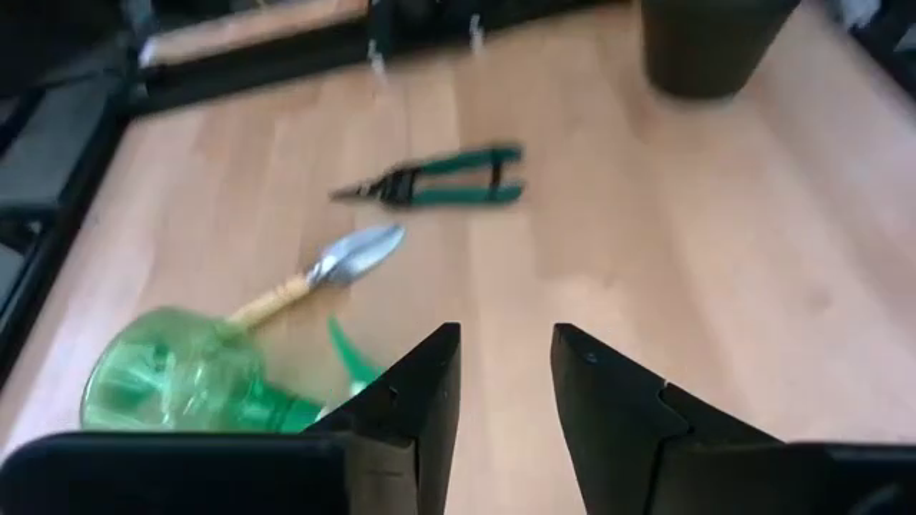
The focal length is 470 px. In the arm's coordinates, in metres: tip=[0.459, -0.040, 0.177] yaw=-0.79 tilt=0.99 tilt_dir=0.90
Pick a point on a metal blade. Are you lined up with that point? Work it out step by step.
Metal blade: pixel (361, 249)
Going straight down, the gripper lands at: (544, 489)
Error right in the image ~ -0.121 m
Error up in the image ~ 0.172 m
Image right, in the arm's axes = (cos(yaw), sin(yaw)) = (cos(-0.79), sin(-0.79)) = (0.704, -0.710)
Image up, in the arm's axes = (-sin(yaw), cos(yaw)) = (0.710, 0.704)
Move = error right * image right + error up * image up = -0.121 * (0.704, -0.710) + 0.172 * (0.710, 0.704) = (0.037, 0.207) m
Goal = tip + move = (0.459, -0.040) + (0.037, 0.207) = (0.496, 0.167) m
Distance to move = sqrt(0.037**2 + 0.207**2) = 0.210 m
Lined up (within 0.02 m)? 0.210 >= 0.02, so no
